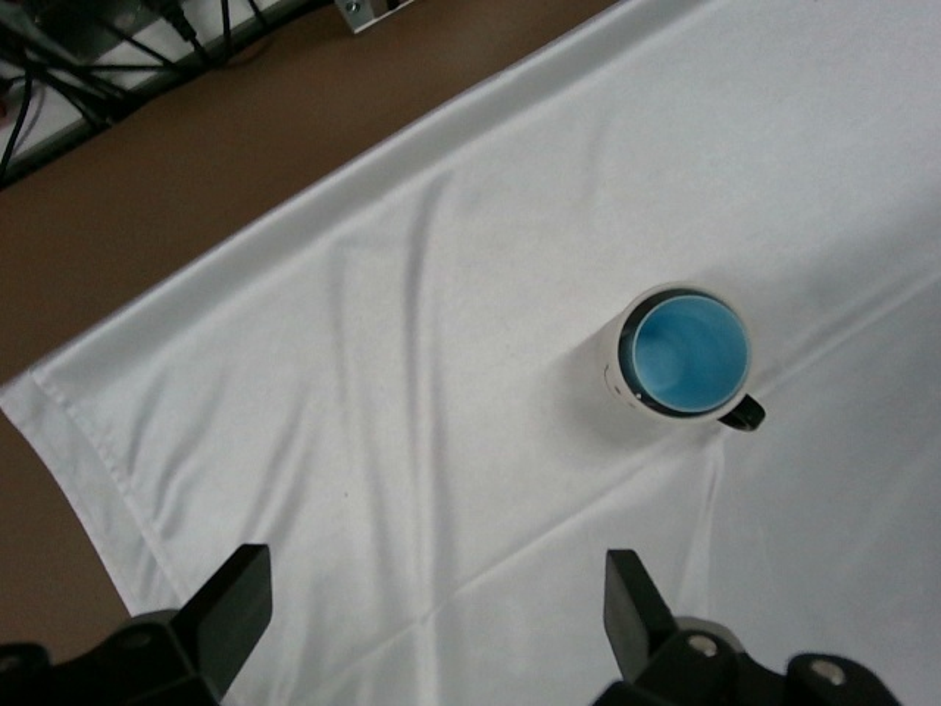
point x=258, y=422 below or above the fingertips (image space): above
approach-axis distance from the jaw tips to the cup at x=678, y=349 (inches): 10.0
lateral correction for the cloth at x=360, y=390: left
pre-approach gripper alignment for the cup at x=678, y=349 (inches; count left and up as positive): (-6.2, 1.9)
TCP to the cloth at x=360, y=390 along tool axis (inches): 11.8
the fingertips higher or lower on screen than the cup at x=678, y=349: lower
